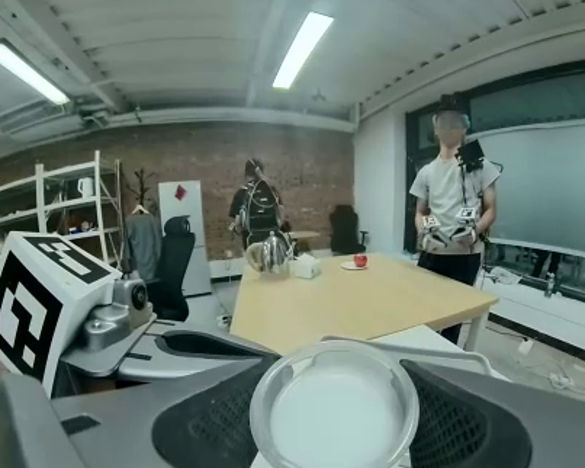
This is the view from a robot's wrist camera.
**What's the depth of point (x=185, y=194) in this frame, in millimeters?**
roughly 2668 mm

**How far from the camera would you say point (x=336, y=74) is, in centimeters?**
roughly 251.5 cm

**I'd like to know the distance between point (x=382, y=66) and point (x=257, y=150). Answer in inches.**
roughly 83.0 in

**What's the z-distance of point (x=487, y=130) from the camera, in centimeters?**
roughly 175.0 cm

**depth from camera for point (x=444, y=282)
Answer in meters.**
roughly 0.828 m

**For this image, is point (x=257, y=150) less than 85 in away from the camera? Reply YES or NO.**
NO

